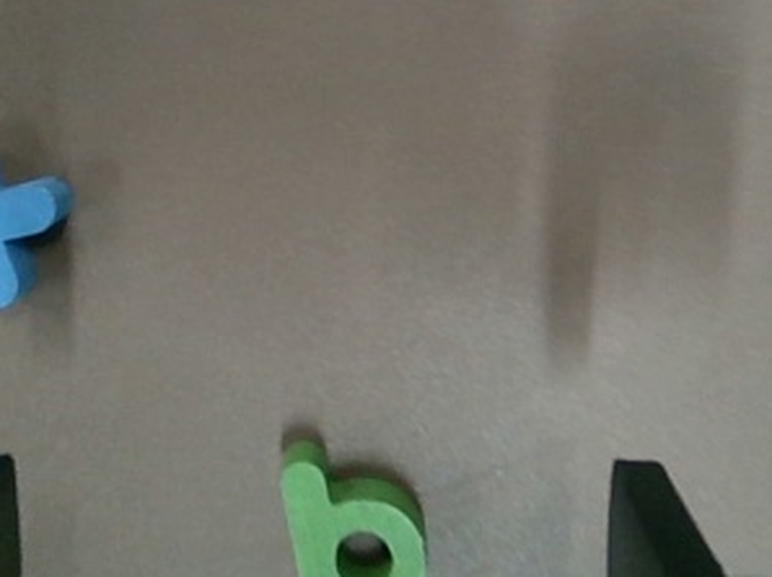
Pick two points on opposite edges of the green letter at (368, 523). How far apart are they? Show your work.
True size ≈ 2.4 cm
Endpoints: (290, 537), (420, 515)
Size in pixels = sqrt((420 - 290)^2 + (537 - 515)^2) = 132 px
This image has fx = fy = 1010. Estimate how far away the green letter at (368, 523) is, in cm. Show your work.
Depth = focal length * true size / size in pixels = 1010 * 2.4 / 132 = 18.4 cm
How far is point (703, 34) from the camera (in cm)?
17.1
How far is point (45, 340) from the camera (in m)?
0.186
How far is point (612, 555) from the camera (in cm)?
14.8
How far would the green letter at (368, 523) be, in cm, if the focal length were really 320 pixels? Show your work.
Depth = focal length * true size / size in pixels = 320 * 2.4 / 132 = 5.8 cm
